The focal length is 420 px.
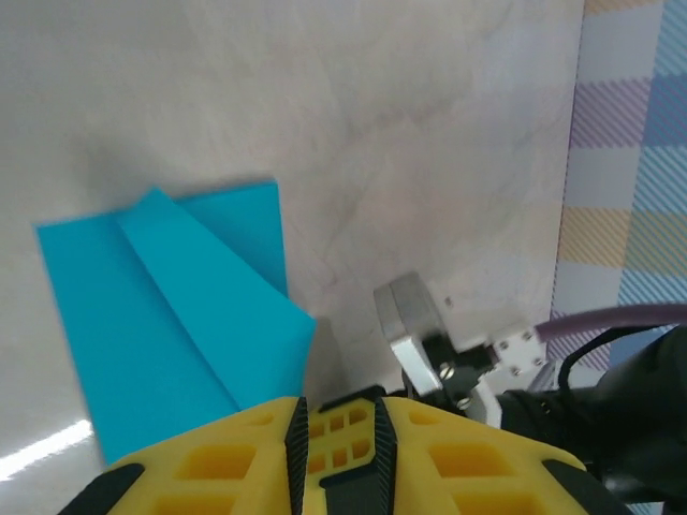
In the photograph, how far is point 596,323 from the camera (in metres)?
0.162

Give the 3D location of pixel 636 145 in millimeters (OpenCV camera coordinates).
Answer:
(412, -157, 575)

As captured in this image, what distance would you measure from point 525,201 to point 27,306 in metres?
0.457

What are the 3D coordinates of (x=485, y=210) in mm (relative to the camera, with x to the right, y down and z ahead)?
(134, -44, 381)

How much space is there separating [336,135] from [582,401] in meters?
0.181

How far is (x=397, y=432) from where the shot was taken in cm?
7.1

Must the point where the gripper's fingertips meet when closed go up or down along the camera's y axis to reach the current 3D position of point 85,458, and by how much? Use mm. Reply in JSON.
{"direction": "down", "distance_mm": 35}

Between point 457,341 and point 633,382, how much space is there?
0.243ft

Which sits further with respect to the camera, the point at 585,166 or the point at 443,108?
the point at 585,166

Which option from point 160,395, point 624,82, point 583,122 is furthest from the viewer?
point 583,122

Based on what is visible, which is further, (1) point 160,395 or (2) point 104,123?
(1) point 160,395

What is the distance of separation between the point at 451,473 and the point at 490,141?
346 mm

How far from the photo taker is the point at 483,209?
378 millimetres

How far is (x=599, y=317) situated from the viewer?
0.534 ft

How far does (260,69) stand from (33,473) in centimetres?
16.8

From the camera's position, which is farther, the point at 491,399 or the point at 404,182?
the point at 404,182

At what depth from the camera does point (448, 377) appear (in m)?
0.161

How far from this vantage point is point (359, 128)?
0.230m

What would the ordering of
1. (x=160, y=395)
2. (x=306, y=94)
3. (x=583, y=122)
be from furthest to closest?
(x=583, y=122) → (x=306, y=94) → (x=160, y=395)

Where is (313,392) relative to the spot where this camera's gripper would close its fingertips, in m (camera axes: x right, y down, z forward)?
(-0.014, 0.040, 0.144)

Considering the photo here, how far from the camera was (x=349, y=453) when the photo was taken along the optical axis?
0.646ft

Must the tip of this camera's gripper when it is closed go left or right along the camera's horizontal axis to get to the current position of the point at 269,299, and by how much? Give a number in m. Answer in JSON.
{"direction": "left", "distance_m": 0.029}

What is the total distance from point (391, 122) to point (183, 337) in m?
0.169

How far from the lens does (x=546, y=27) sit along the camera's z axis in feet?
1.415

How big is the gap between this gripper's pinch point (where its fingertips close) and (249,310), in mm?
93

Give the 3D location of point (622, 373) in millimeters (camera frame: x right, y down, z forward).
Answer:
(121, 49, 177)

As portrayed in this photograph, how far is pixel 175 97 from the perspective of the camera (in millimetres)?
150
